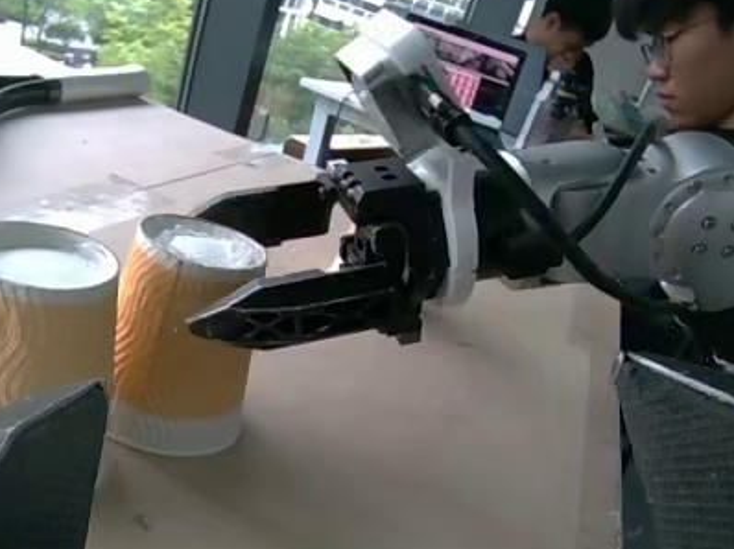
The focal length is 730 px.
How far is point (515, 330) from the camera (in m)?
0.533
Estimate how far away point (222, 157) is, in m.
0.705
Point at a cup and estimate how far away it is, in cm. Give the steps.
Pixel: (177, 382)
Opposite edges: (165, 454), (201, 219)
Size in pixels = √((201 − 165)² + (454 − 219)²) = 238 px
True size ≈ 9.9 cm
Depth = focal length × true size / size in pixels = 730 × 9.9 / 238 = 30.4 cm
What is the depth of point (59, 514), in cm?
8.3
